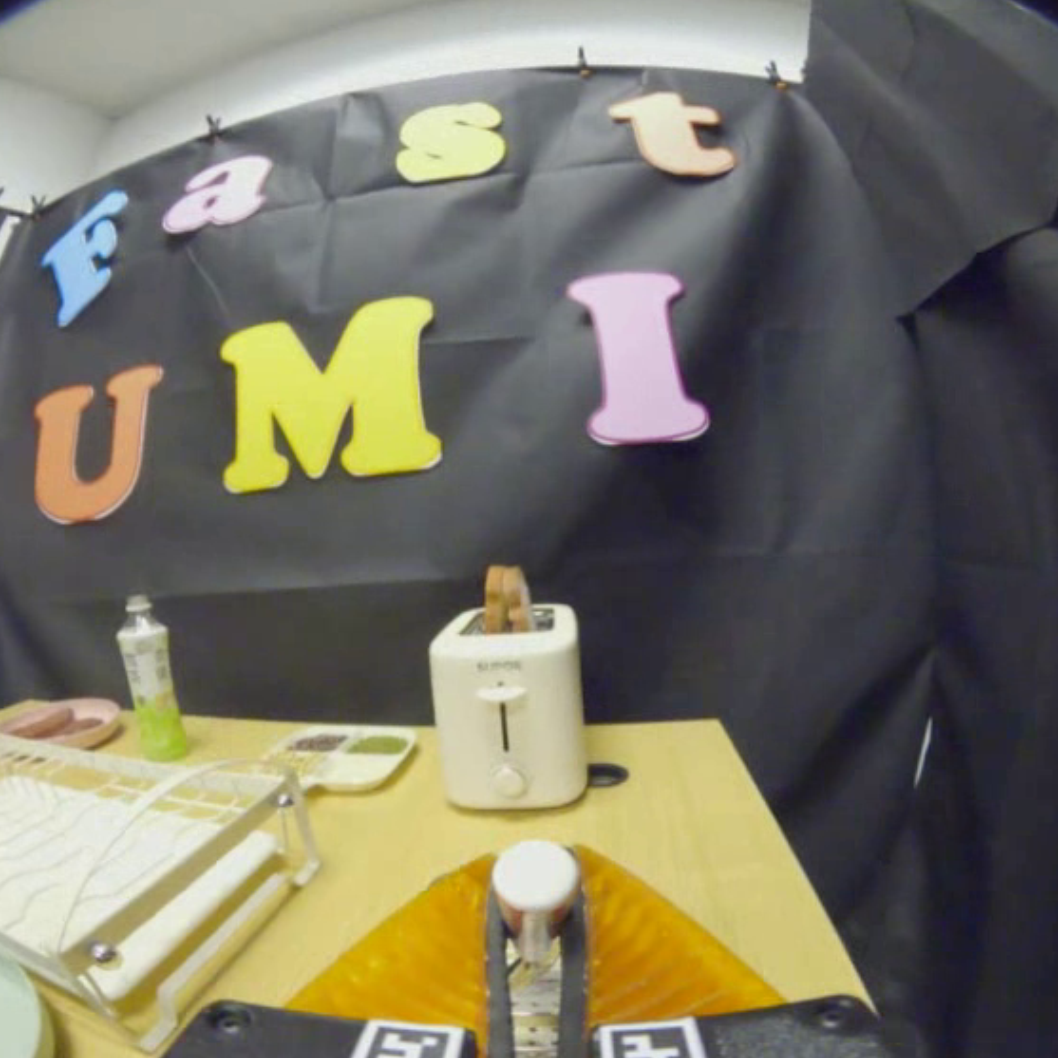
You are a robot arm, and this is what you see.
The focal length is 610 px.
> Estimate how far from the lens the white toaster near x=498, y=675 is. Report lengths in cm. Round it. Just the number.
45
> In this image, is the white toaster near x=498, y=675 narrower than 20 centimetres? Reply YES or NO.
YES
